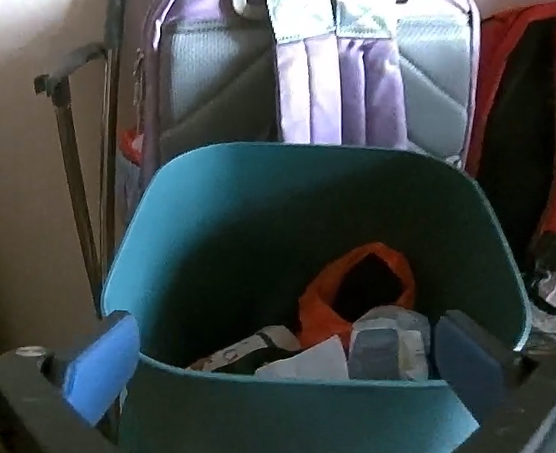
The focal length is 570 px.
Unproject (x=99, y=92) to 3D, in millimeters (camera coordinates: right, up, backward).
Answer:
(-206, 151, -619)

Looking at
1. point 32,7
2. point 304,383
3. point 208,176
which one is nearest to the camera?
point 304,383

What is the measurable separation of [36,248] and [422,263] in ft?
1.829

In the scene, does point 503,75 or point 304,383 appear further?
point 503,75

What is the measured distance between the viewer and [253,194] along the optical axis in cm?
43.3

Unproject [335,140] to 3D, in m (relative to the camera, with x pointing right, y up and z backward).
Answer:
(0.047, 0.070, -0.458)

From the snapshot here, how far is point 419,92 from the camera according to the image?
471mm

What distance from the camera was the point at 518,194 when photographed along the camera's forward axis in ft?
2.080

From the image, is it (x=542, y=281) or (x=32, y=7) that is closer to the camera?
(x=32, y=7)

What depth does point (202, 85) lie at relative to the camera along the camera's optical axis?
438 millimetres

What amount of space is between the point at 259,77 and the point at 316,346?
20.9cm

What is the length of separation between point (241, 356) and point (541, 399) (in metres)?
0.390

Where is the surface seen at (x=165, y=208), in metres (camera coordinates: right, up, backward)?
(-0.076, 0.012, -0.383)

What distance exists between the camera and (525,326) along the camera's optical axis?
25.4 centimetres

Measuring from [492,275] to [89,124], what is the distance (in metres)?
0.491

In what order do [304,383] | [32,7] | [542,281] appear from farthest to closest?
1. [542,281]
2. [32,7]
3. [304,383]

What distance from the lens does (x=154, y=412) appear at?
0.880 ft

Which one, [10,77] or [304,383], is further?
[10,77]

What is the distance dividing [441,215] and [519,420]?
339mm

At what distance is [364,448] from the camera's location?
25.9cm

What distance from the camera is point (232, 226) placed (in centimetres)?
44.4

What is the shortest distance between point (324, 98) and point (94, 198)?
14.10 inches

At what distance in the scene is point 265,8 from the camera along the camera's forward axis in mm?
409
